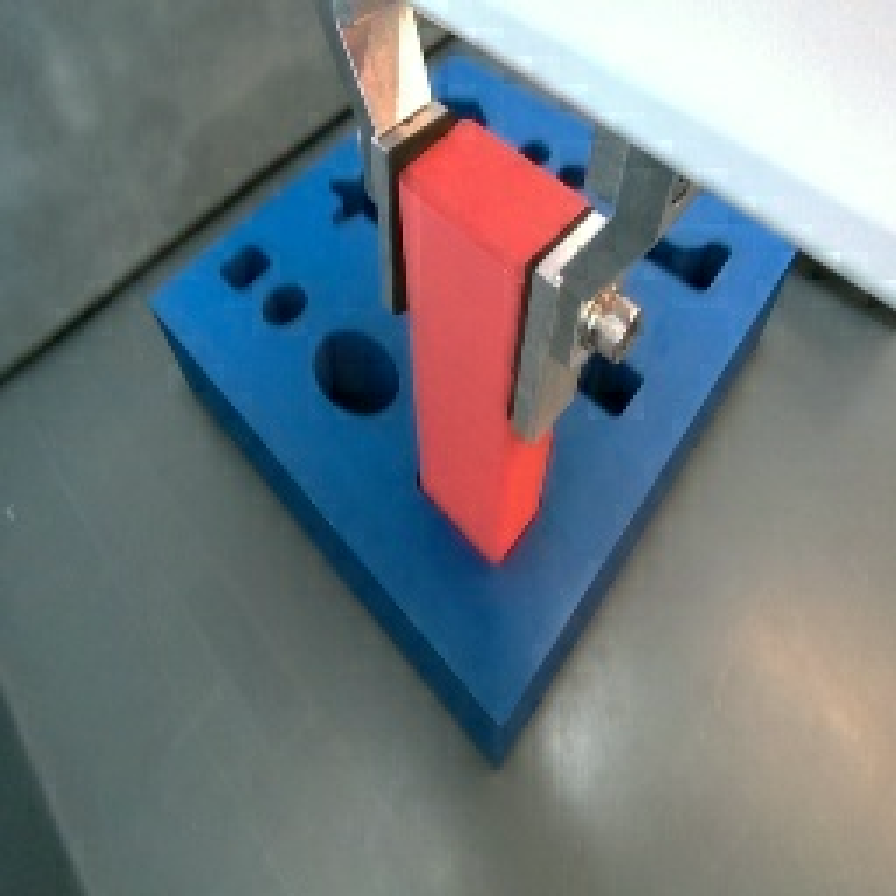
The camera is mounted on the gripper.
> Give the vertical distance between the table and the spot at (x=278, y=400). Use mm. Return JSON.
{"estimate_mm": 48}
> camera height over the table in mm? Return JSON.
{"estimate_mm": 227}
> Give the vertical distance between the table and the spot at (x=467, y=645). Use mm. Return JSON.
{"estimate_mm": 48}
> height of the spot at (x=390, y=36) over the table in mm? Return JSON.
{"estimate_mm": 165}
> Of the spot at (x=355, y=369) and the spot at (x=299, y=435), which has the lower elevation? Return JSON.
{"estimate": "spot at (x=355, y=369)"}
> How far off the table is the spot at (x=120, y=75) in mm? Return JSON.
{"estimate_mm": 65}
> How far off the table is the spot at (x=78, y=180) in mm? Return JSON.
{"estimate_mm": 43}
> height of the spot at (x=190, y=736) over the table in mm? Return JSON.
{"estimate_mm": 0}
